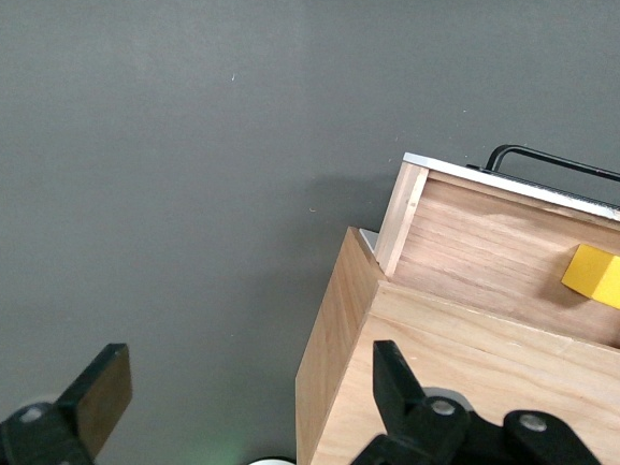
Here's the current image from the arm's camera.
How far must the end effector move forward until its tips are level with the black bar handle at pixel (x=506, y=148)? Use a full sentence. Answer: The along-axis distance from the fingertips to the black bar handle at pixel (x=506, y=148) works out to 25.4 centimetres.
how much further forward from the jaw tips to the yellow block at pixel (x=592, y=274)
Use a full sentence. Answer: For the fingertips to be even with the yellow block at pixel (x=592, y=274), the arm must advance 24.6 centimetres.
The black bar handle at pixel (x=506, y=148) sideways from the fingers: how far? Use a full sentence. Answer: With respect to the gripper tips, the lateral displacement of the black bar handle at pixel (x=506, y=148) is 23.4 centimetres to the right.
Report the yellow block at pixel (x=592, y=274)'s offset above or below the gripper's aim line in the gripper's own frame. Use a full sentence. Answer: For the arm to point straight at the yellow block at pixel (x=592, y=274), its up/down shift in the tool frame is 2.2 centimetres down.
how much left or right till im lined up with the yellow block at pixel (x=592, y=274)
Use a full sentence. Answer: Measured sideways from the fingers, the position of the yellow block at pixel (x=592, y=274) is 32.2 centimetres to the right.
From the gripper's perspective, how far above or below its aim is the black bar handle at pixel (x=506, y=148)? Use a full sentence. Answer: Viewed through the wrist-mounted camera, the black bar handle at pixel (x=506, y=148) is displaced vertically from the gripper's boresight by 10.3 centimetres up.
